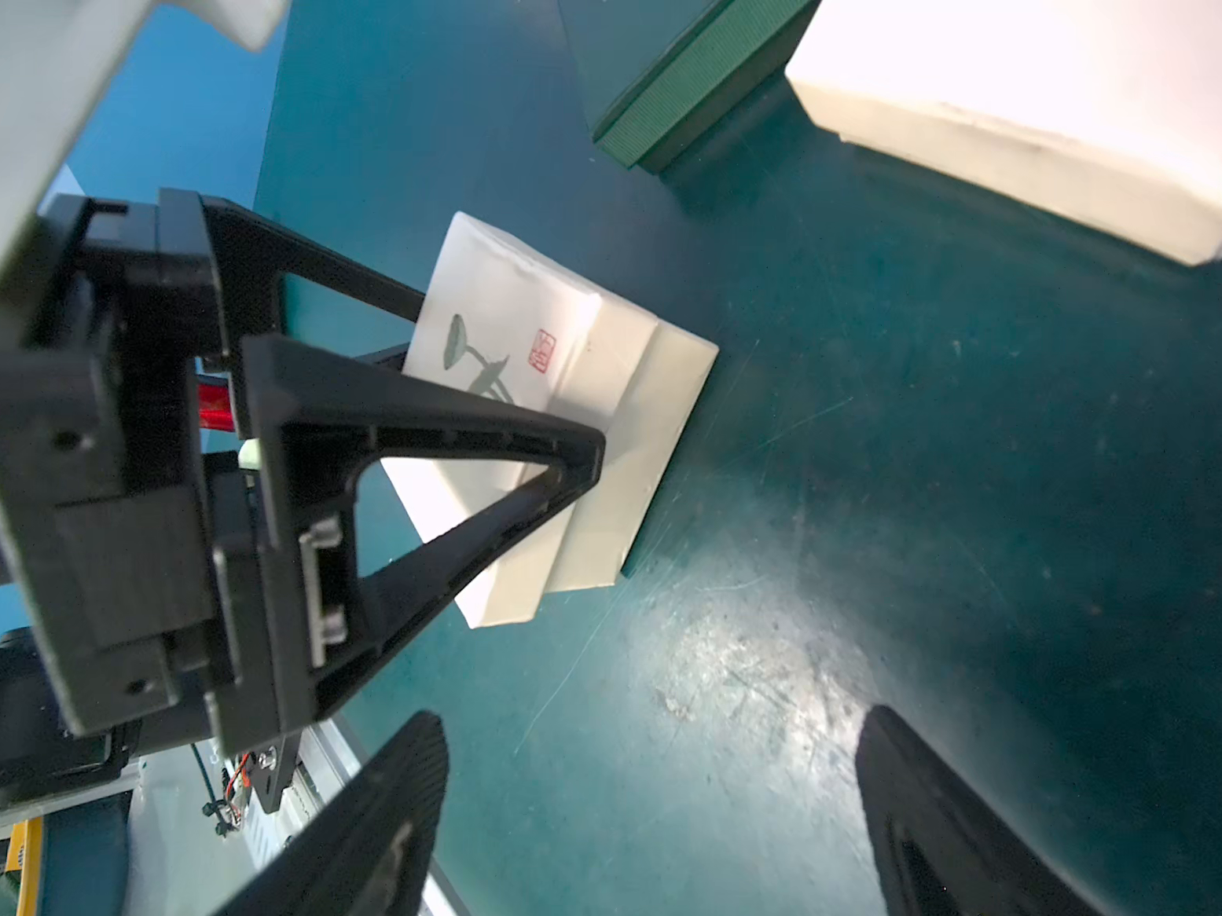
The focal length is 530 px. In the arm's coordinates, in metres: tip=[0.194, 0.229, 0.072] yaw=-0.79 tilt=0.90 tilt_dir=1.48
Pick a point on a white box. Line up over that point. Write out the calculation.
White box: pixel (1144, 115)
Where the gripper would land: (786, 692)
Error right in the picture ≈ 0.080 m
Error up in the picture ≈ 0.097 m
Picture right, in the arm's axes = (cos(yaw), sin(yaw)) = (cos(-0.79), sin(-0.79)) = (0.704, -0.710)
Picture up, in the arm's axes = (-sin(yaw), cos(yaw)) = (0.710, 0.704)
Move = error right × picture right + error up × picture up = 0.080 × (0.704, -0.710) + 0.097 × (0.710, 0.704) = (0.125, 0.011) m
New position = tip + move = (0.194, 0.229) + (0.125, 0.011) = (0.319, 0.240) m
Length of the move = √(0.125² + 0.011²) = 0.125 m
Lined up to begin with (within 0.02 m)? 0.125 ≥ 0.02, so no
